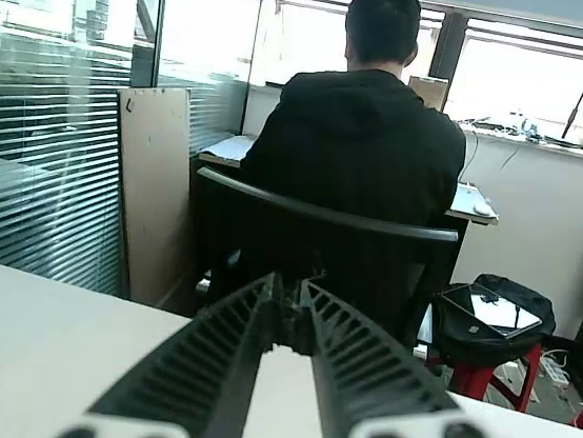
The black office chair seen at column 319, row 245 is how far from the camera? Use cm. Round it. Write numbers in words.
eighty-two centimetres
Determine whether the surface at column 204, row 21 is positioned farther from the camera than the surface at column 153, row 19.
yes
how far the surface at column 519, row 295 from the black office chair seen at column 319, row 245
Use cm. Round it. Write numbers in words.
one hundred twenty centimetres
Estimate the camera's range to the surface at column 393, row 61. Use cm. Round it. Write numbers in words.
one hundred six centimetres
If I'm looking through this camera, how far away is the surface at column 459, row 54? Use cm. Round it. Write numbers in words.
two hundred seventeen centimetres
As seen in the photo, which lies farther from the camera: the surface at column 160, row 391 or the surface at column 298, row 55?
the surface at column 298, row 55
